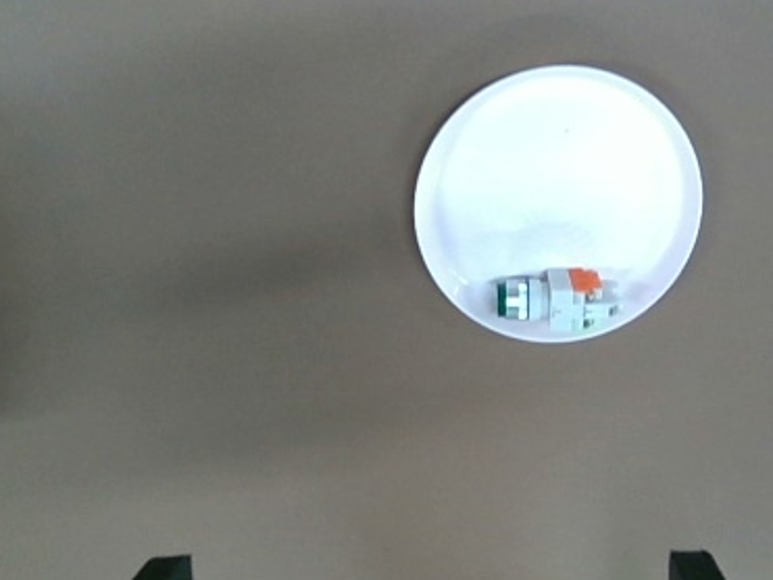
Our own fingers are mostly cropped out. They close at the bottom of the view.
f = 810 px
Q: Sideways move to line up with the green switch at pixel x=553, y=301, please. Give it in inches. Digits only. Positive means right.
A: +2.3
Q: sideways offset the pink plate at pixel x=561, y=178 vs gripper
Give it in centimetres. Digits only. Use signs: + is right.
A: +6.3
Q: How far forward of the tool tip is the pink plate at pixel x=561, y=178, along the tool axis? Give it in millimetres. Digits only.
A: 374
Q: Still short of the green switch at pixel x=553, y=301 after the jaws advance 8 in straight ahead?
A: Yes
